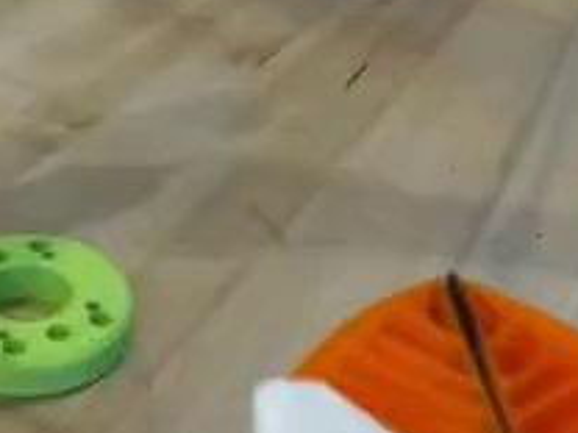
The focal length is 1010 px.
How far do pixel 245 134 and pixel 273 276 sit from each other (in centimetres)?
14.1

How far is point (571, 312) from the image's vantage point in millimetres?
494

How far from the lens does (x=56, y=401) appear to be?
393 millimetres

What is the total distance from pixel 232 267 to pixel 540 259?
0.162 meters

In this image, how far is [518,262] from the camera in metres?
0.526

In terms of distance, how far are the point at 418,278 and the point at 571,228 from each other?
10.8cm

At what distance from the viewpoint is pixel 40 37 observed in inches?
26.75

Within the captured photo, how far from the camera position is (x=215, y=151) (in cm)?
58.2

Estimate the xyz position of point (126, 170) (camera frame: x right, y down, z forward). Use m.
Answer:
(-0.090, -0.025, 0.551)

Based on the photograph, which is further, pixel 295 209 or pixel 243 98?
pixel 243 98

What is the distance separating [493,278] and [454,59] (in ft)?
0.870

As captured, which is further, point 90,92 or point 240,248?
point 90,92

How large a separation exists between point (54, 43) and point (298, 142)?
195 mm

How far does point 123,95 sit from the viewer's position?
2.048 ft

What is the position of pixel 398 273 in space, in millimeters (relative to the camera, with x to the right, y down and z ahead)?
(53, 28, 502)

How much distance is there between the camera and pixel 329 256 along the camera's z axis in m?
0.507

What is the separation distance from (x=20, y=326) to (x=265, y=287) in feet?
0.413

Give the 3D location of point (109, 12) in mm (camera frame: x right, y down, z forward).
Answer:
(-130, -148, 732)

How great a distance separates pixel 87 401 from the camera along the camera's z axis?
15.58 inches

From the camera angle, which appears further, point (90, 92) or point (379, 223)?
point (90, 92)

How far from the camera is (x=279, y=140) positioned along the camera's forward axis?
60.2 centimetres
